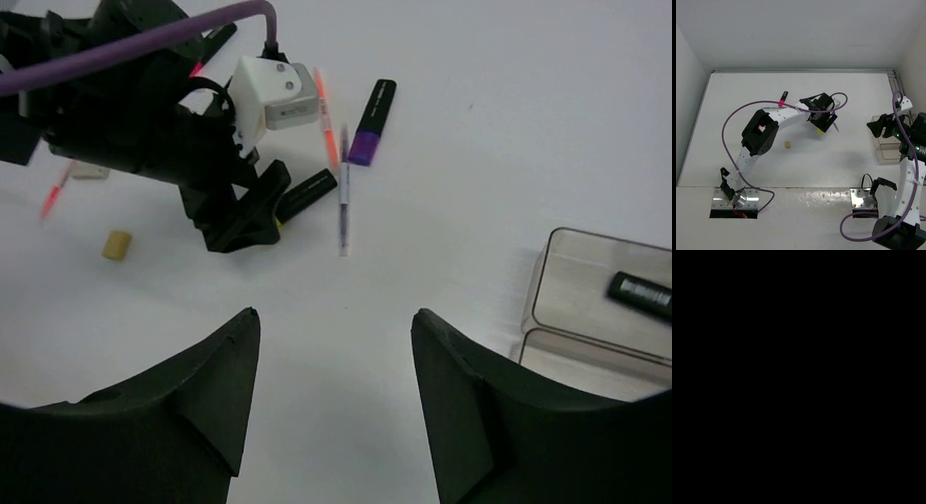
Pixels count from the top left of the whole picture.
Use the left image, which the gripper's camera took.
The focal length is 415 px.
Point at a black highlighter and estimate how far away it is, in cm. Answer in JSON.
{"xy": [643, 295], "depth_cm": 31.8}
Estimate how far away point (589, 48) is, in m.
0.417
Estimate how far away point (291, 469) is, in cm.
35.4
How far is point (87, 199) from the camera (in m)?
0.523
